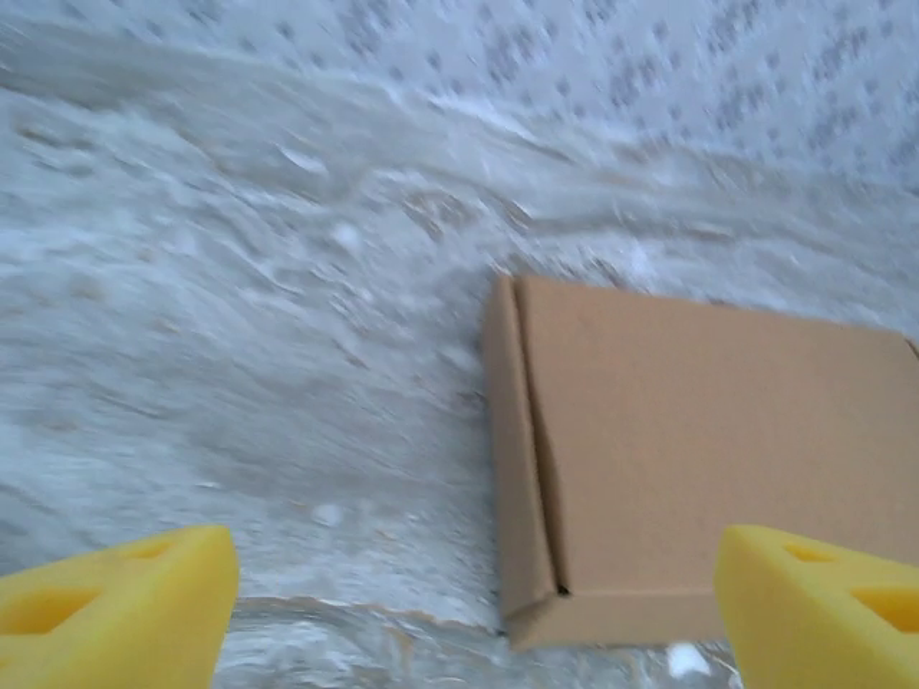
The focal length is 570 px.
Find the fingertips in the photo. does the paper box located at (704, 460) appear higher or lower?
Higher.
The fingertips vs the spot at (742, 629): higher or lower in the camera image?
Higher.
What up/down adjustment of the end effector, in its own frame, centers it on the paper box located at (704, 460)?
Down 3.4 inches.
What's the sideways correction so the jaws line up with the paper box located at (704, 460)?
Right 4.2 inches.
